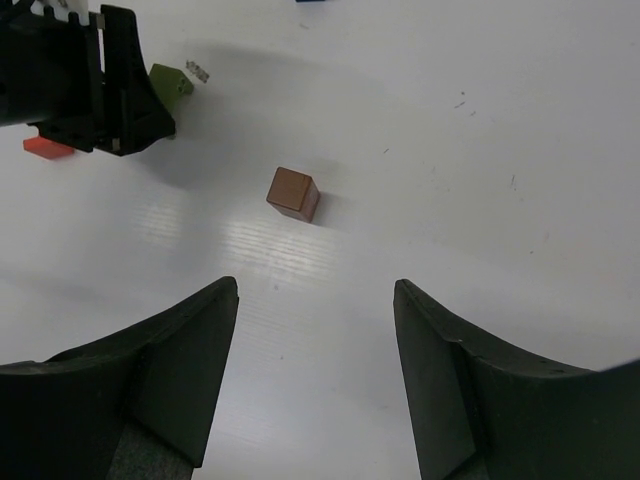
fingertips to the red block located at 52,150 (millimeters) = 363
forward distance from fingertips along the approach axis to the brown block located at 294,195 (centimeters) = 14.0
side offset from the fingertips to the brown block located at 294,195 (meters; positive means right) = -0.022
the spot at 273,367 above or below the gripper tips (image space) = below
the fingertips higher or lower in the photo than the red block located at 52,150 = lower
